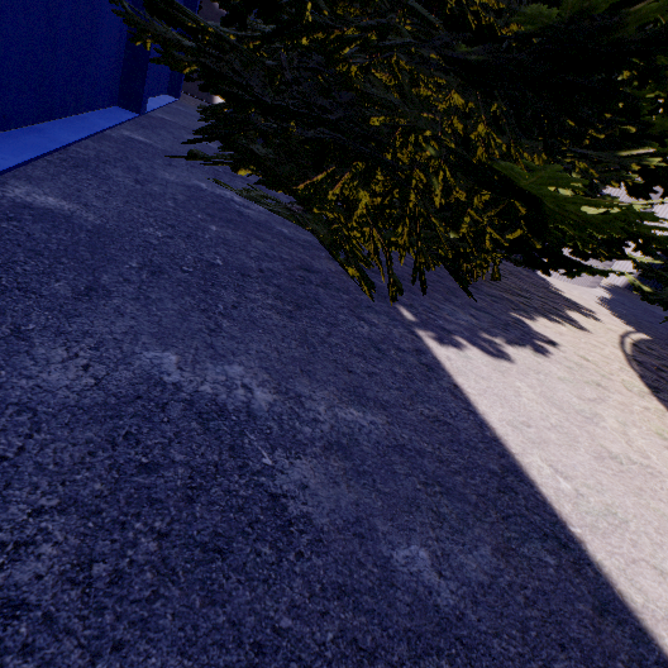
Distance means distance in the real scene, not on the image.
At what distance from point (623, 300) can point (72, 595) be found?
62.2ft

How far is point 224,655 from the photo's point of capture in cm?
125

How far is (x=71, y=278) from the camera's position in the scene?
2.65 metres

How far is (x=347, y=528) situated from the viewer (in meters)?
1.81

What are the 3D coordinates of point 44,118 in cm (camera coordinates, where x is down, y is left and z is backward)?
(-301, 402, -559)

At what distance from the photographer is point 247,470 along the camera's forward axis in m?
1.87

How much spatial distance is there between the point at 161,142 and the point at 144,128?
109cm

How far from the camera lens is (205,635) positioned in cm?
128

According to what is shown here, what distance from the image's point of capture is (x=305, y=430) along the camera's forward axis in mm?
2247

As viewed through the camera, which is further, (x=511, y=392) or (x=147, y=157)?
(x=147, y=157)

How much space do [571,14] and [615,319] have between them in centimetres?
995

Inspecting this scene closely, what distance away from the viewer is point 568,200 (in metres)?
3.12

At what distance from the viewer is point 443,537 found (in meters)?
1.97

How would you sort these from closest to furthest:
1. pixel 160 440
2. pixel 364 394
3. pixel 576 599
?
pixel 160 440
pixel 576 599
pixel 364 394

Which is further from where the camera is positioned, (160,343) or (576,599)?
(160,343)

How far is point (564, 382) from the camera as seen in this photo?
4.58m

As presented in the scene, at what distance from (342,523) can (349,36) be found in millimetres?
4060

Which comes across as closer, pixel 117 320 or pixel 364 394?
pixel 117 320

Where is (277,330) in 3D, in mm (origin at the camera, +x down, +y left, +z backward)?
(-30, 428, -3098)

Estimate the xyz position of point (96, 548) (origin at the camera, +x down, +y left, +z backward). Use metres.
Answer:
(0.70, 0.78, -1.37)

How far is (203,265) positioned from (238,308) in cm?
74

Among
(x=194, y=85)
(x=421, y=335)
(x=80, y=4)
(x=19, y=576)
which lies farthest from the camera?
(x=194, y=85)

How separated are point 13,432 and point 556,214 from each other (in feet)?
12.8
